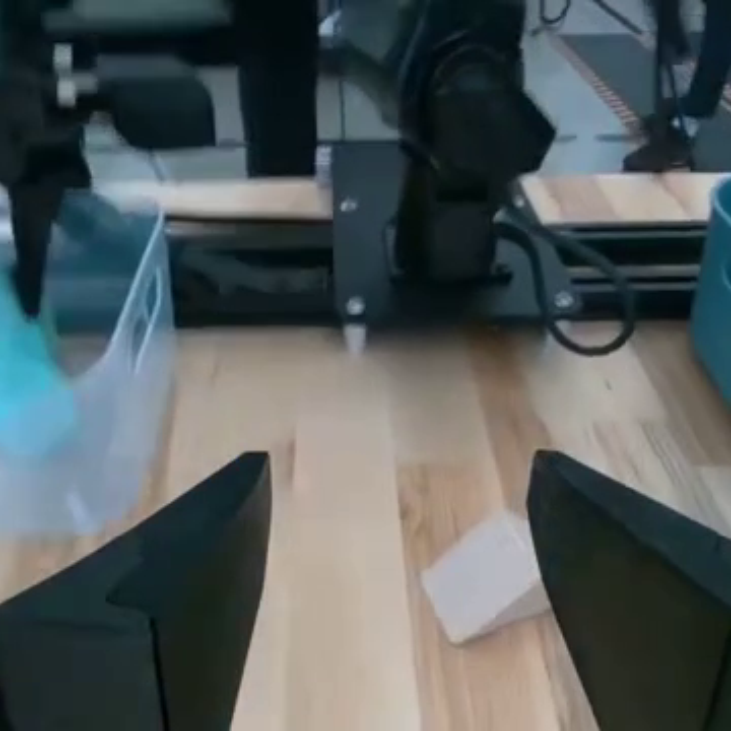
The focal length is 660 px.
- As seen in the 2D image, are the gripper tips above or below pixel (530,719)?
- above
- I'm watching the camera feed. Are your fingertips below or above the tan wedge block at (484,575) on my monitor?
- above
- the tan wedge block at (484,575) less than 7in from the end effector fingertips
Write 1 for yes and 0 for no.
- 1
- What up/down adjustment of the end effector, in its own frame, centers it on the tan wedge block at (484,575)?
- down 3.4in
